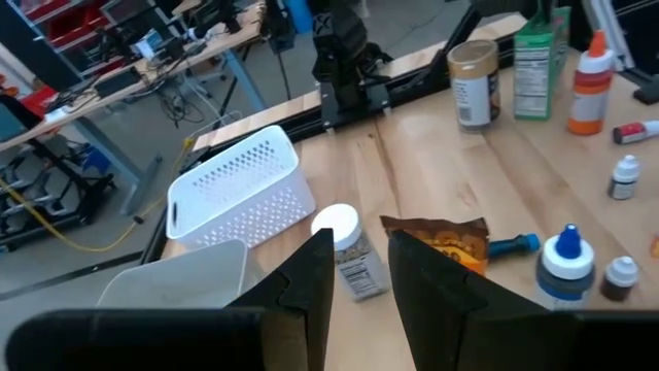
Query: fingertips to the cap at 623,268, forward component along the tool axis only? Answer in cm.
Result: About 11.8cm along the axis.
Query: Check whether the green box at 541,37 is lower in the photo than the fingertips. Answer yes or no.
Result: No.
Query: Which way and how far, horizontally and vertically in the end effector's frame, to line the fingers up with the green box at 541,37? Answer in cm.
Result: Move the gripper 22.8cm to the right and 8.9cm up.
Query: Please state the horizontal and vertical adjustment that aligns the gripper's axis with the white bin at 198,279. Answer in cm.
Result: You'd move 18.0cm to the left and 19.6cm down.
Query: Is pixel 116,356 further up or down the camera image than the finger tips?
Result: Pixel 116,356 is further down in the camera image.
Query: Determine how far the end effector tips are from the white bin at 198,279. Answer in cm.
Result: 37.1cm away.
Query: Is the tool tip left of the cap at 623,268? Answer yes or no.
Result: Yes.
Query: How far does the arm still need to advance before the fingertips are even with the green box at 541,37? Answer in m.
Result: Approximately 0.318m.
